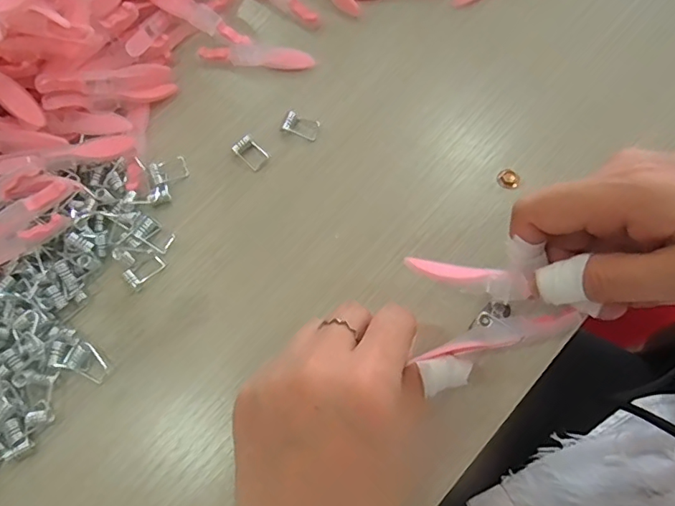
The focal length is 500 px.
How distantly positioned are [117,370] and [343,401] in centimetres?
14.8

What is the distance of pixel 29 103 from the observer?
0.942ft

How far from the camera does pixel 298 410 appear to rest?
19.1 cm

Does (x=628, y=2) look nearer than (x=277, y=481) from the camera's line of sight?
No

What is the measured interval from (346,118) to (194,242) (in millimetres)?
120

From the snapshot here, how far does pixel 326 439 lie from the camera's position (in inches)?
7.28

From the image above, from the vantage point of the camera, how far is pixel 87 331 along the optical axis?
27.8 centimetres

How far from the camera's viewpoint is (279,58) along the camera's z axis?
1.094 feet

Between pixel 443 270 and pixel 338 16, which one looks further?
pixel 338 16

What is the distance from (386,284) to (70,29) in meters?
0.23

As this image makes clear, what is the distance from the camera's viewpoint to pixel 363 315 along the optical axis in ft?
0.74

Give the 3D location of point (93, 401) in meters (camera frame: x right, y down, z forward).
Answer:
(-0.131, 0.080, 0.265)

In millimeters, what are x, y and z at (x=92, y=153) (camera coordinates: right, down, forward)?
(-149, -61, 301)

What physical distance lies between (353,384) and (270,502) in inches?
2.21

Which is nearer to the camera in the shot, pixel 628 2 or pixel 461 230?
pixel 461 230

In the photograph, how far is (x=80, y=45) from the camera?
0.957 ft

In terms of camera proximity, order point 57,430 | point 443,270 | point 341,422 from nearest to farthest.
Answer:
point 341,422
point 443,270
point 57,430

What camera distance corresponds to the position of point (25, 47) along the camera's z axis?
295 millimetres

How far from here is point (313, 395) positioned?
7.45 inches

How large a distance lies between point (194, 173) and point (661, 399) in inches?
15.33

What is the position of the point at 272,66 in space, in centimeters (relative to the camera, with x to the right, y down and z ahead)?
(-4.4, -12.4, 33.3)

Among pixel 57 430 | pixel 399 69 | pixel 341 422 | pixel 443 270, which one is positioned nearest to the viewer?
pixel 341 422

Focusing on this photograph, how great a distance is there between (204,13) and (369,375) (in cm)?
27.2
